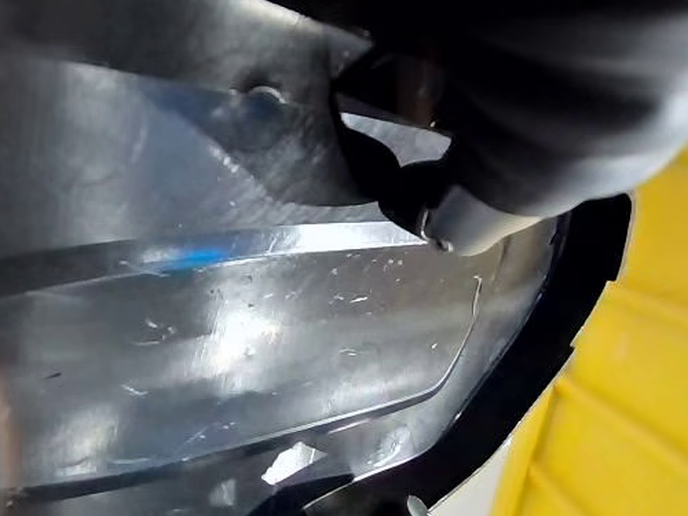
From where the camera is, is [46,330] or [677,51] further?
[46,330]

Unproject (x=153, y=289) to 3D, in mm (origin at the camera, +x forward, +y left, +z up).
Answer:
(93, 43, -7)

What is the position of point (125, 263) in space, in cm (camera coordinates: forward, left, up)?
(9.0, 4.8, -0.1)

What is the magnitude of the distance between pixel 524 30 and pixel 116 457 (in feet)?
0.403

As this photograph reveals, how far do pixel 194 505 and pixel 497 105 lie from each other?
0.406 feet

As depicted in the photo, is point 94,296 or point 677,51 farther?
point 94,296

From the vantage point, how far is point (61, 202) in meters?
0.086

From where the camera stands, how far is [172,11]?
0.088m

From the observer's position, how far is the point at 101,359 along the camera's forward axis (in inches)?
3.65

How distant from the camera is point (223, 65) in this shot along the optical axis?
0.089 metres

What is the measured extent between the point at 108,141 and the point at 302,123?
4.1 cm

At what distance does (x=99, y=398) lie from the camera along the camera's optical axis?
0.311ft

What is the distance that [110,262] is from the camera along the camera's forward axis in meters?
0.089

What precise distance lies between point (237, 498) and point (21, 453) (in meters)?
0.059

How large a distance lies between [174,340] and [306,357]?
37mm

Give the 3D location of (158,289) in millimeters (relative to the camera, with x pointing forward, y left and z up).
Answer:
(93, 42, -7)

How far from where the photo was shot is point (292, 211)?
101mm

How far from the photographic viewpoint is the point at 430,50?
8.9cm

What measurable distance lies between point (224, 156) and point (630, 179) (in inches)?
3.10

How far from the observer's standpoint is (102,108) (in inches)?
3.20
